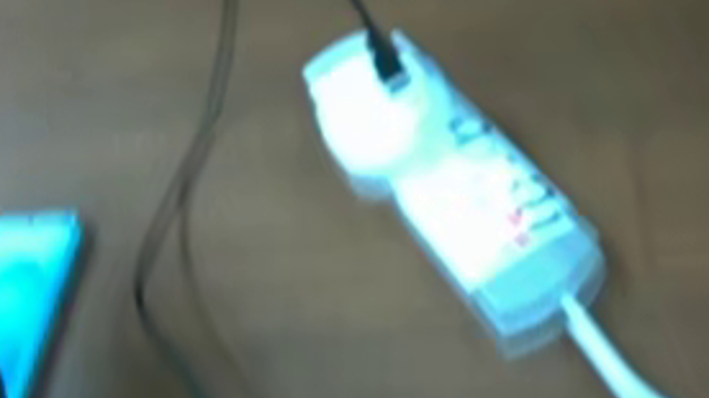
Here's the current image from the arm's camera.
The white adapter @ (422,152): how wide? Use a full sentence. The width across the white adapter @ (422,152) works out to 2.8 inches.
